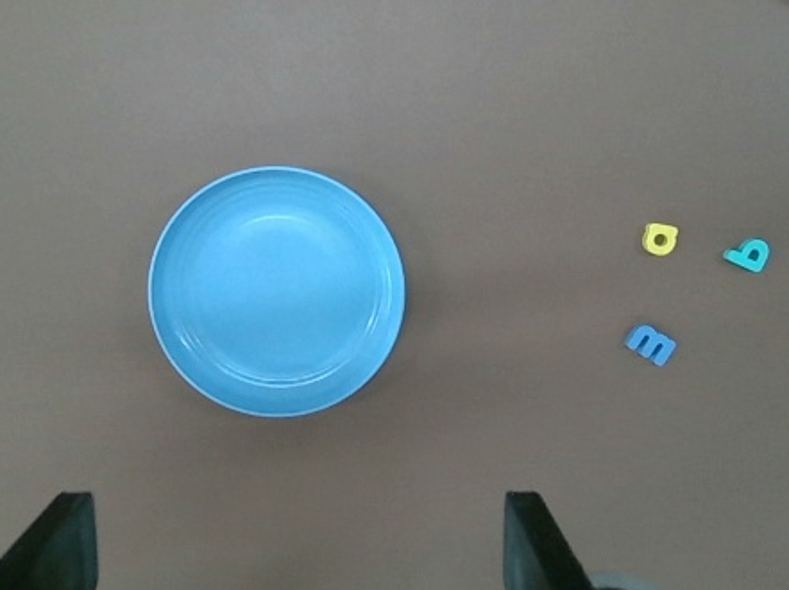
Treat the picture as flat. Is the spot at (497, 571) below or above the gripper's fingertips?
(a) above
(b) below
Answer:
b
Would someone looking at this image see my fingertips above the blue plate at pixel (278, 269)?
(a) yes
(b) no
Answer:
b
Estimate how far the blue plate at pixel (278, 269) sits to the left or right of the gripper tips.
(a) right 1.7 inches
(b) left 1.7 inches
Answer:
b
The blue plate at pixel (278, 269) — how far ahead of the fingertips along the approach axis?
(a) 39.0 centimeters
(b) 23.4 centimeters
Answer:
a
